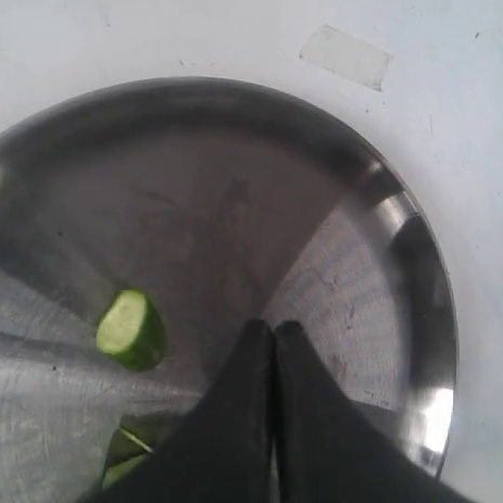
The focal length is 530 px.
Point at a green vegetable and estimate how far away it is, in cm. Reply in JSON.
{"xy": [131, 329], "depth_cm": 19.6}
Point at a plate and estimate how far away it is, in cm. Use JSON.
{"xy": [248, 188], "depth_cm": 22.8}
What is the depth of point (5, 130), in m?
0.184
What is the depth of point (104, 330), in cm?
19.9
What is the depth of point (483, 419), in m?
0.301
